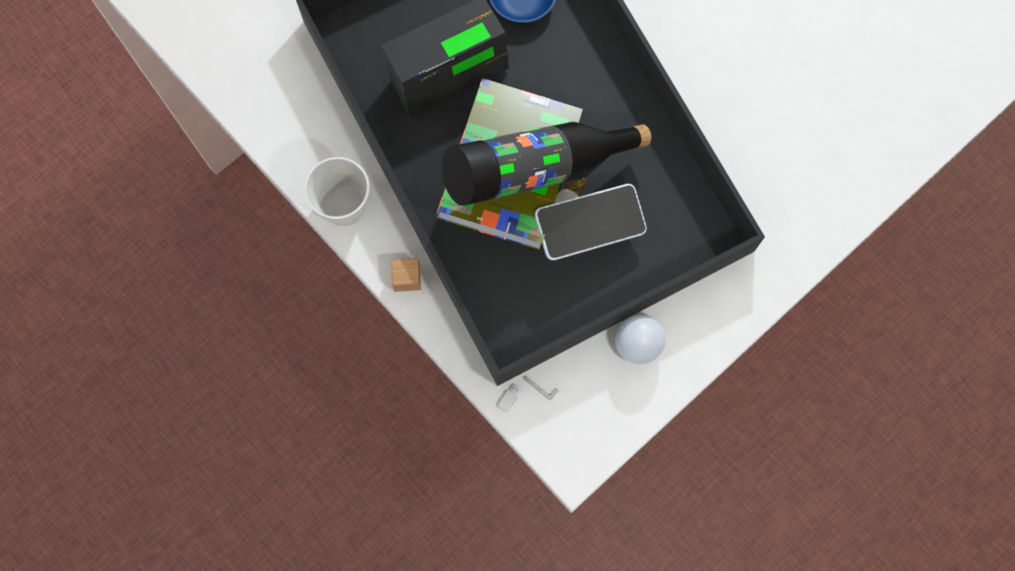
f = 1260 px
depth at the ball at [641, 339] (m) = 1.64
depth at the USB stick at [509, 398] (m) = 1.67
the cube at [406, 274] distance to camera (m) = 1.69
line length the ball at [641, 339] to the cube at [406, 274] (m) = 0.32
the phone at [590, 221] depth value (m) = 1.68
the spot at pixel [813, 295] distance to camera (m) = 2.66
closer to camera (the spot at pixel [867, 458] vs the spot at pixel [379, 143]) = spot at pixel [379, 143]
